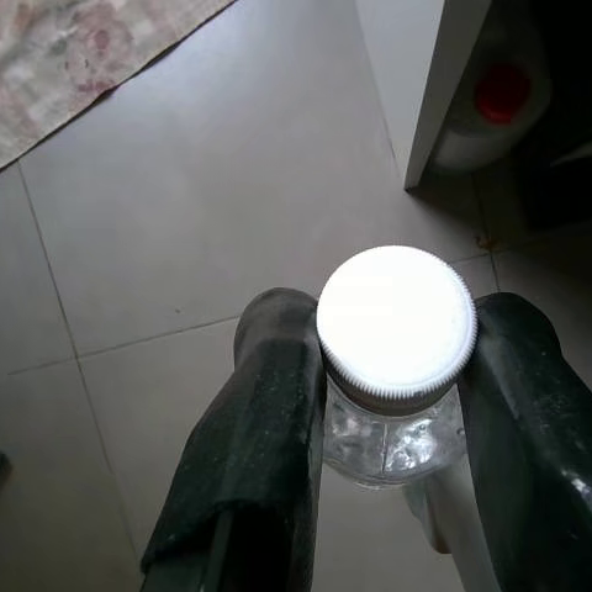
Question: Determine the physical width of the white cap. [mm]
Answer: Roughly 26 millimeters.

Question: Now find how far the patterned rug at column 36, row 58 is from the white cap at column 395, row 308. [mm]
Answer: Somewhere around 778 millimeters.

Question: Which one's further back, the white cap or the patterned rug?
Answer: the patterned rug

